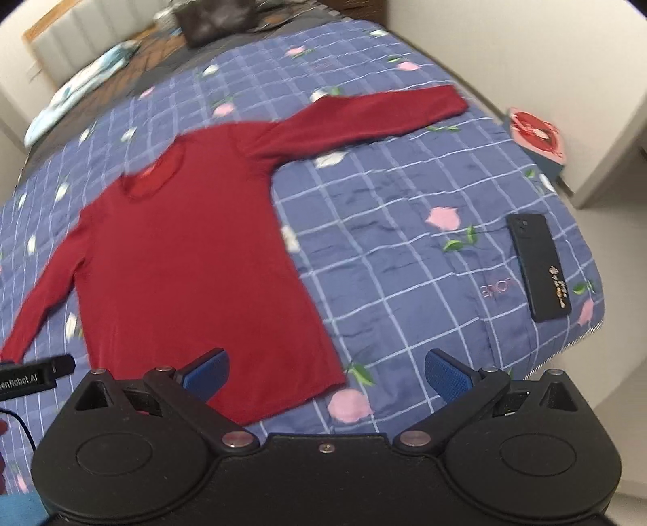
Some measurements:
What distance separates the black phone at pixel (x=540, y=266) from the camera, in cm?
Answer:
36.4 centimeters
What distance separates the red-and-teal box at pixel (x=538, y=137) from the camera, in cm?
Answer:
86.5 centimeters
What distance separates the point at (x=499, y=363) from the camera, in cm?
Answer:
34.0 centimeters
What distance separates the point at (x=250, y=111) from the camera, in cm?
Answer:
53.7 centimeters
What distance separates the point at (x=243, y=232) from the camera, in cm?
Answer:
42.5 centimeters
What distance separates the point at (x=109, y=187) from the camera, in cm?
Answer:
50.7 centimeters
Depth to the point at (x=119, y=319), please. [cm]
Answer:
39.4 centimeters
